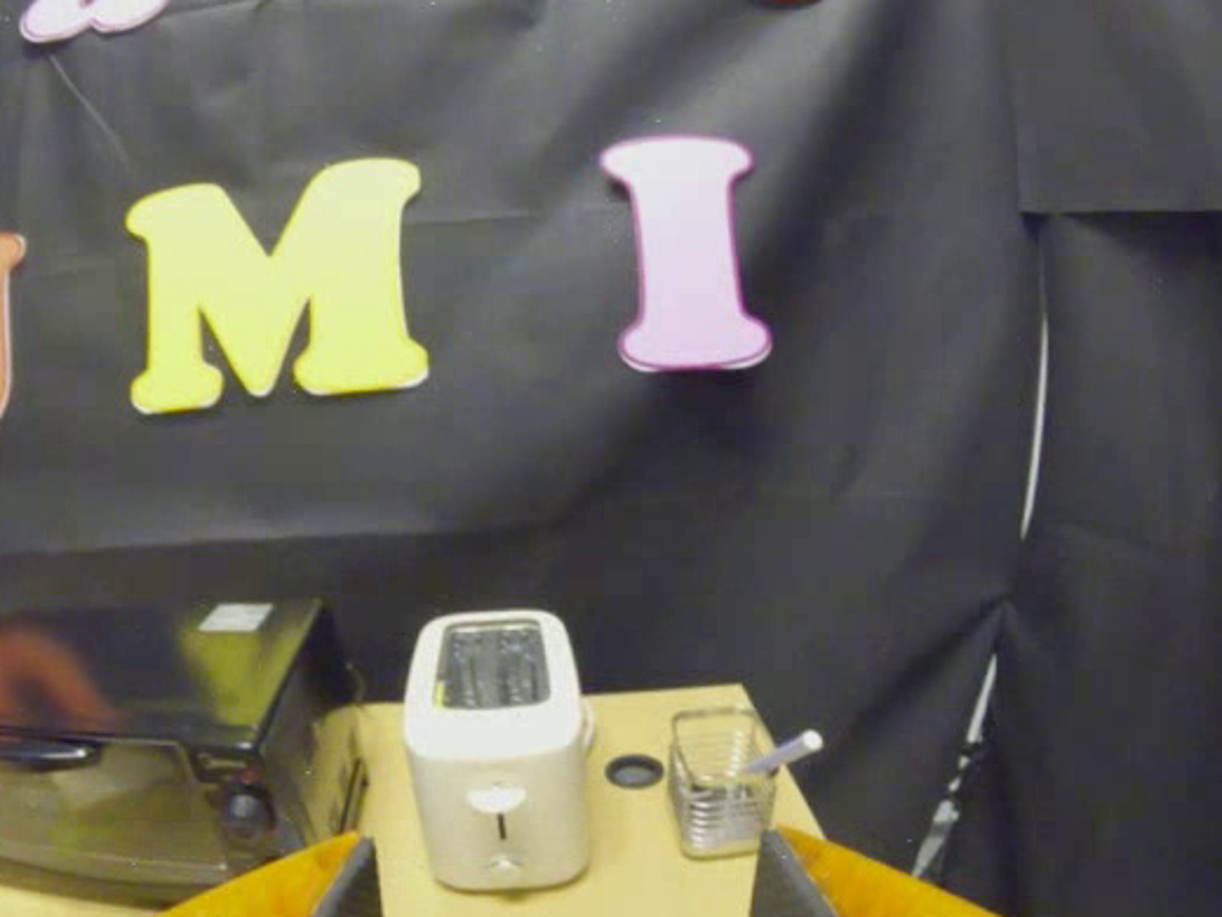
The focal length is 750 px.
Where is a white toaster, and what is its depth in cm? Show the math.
Position in the image: (492, 687)
Edge pixels: (407, 750), (586, 750)
Size in the image = 586 − 407 = 179 px
True size ≈ 12.0 cm
Distance = focal length × true size ÷ size in the image = 750 × 12.0 ÷ 179 = 50.3 cm
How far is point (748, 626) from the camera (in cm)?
90.0
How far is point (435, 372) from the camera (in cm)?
80.7
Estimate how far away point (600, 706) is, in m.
0.787
